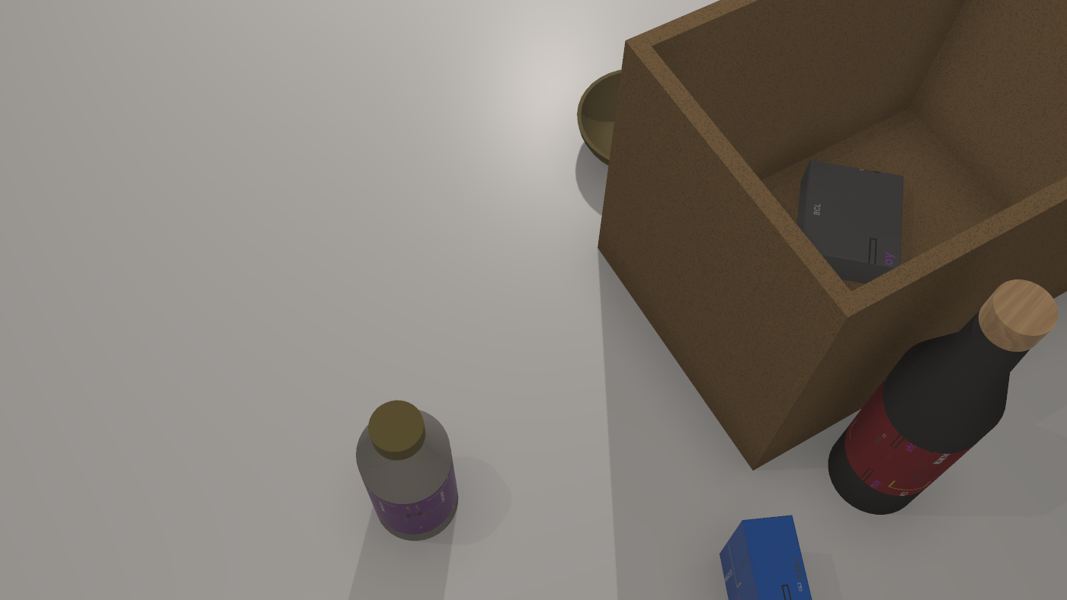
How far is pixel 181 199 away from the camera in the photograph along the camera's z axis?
2.533 feet

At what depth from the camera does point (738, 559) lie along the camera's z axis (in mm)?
599

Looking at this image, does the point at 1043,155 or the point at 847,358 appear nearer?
the point at 847,358

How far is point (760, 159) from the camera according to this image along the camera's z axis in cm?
75.4

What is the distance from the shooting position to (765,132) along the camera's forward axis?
2.372 ft

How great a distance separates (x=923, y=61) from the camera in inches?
30.05

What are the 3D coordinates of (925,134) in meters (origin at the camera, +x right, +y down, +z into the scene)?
(0.314, -0.133, 0.809)

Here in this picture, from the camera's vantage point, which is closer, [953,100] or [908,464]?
[908,464]

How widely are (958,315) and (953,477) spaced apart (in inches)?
5.01

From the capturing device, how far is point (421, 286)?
73.9 cm

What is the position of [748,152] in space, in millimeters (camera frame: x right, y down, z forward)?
(156, -107, 734)

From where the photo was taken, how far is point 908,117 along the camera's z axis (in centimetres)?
81.7

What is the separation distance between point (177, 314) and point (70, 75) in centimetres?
25.5

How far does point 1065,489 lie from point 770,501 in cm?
19.8

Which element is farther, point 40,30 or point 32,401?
point 40,30

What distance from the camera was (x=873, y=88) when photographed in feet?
2.484

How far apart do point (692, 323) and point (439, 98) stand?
11.97 inches
